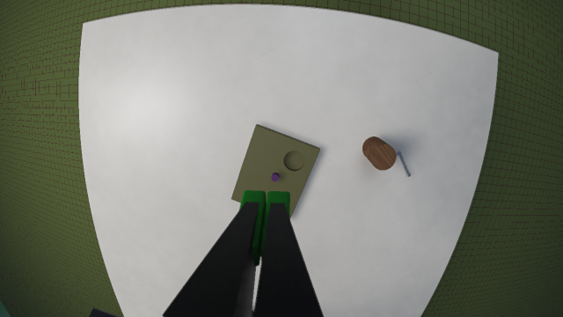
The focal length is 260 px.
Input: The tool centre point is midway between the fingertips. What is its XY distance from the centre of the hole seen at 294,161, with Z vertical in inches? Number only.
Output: 1.2
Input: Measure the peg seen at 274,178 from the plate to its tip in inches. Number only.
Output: 0.3
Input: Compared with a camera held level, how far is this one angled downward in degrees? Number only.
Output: 74
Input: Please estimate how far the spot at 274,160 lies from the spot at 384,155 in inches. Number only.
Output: 4.8
